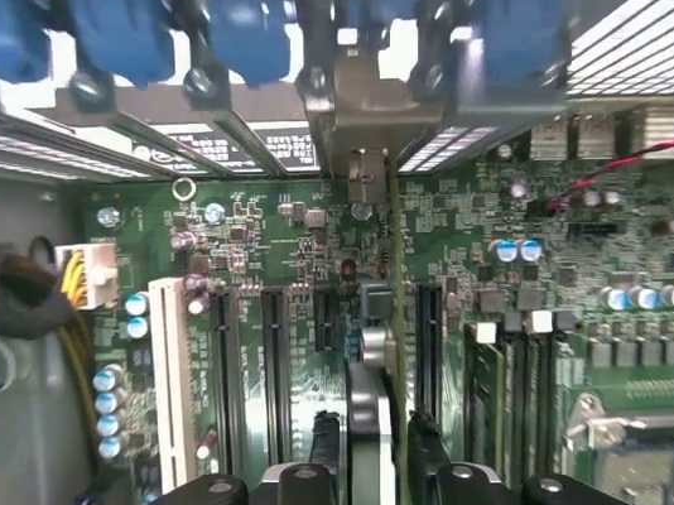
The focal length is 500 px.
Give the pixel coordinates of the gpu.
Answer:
(372, 436)

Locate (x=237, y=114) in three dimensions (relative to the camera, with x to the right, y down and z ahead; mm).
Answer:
(-19, -27, 98)

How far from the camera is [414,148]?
0.130 meters

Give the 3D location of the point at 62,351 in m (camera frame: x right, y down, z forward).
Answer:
(-0.106, 0.038, 0.192)

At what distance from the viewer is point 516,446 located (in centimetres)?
20.1

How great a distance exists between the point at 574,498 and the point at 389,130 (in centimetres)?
8.0

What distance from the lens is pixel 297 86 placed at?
0.297 ft

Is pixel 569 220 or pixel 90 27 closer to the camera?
pixel 90 27

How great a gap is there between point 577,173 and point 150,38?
0.173 meters

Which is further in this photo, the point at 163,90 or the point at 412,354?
the point at 412,354

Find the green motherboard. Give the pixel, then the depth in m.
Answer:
(261,284), 0.200 m

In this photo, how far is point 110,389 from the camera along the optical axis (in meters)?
0.195

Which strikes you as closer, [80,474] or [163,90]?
[163,90]

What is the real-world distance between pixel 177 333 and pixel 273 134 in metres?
0.101

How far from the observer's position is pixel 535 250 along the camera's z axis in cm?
19.0

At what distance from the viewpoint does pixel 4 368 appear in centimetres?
15.8

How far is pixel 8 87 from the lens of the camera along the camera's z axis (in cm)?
8.9

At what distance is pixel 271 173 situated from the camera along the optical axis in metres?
0.193

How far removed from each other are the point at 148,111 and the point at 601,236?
0.579ft
